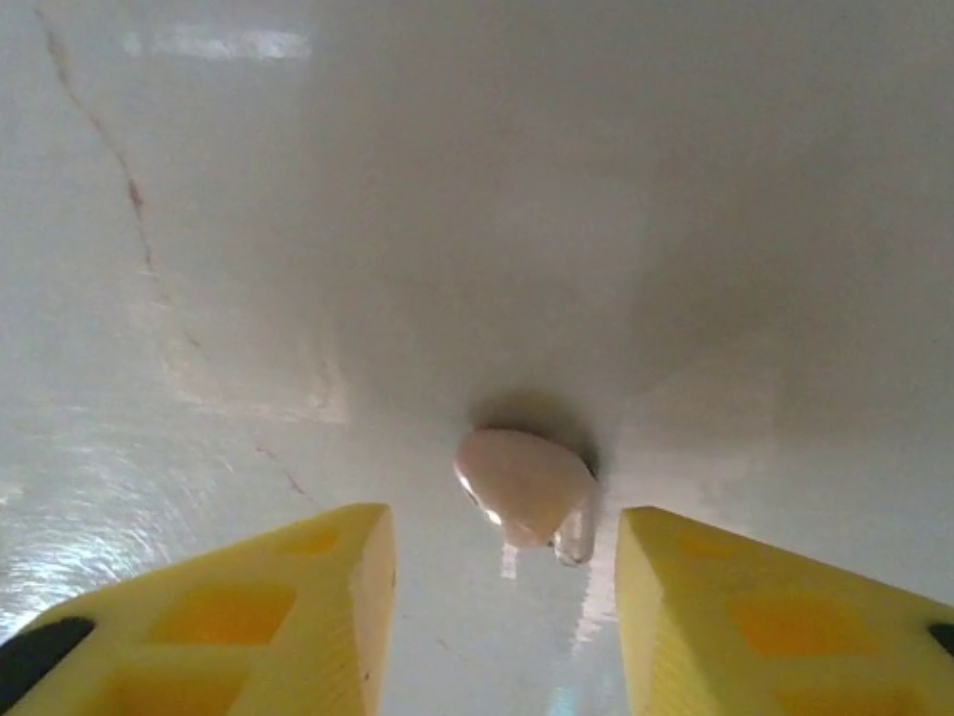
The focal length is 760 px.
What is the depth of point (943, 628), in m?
0.063
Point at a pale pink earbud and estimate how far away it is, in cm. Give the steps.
Location: (528, 486)
Edges: (510, 543), (545, 438)
Size in pixels = √((545 - 510)² + (543 - 438)²) = 111 px
Physical size ≈ 1.4 cm
Distance from the camera = focal length · physical size / size in pixels = 760 · 1.4 / 111 = 9.6 cm
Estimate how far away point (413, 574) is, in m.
0.138
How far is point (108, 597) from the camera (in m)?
0.068
